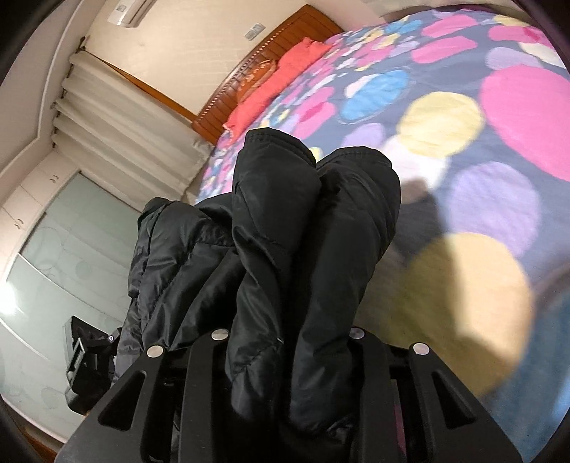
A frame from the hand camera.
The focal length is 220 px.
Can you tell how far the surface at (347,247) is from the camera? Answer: 8.1 cm
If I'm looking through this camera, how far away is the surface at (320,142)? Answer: 33.5 cm
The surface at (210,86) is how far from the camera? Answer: 140.8 cm
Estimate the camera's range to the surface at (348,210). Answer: 8.7 cm
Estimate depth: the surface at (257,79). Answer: 107.7 cm
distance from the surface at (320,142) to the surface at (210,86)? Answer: 169.6 cm
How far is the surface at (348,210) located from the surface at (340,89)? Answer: 44.4 cm
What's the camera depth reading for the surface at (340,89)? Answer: 38.6 cm
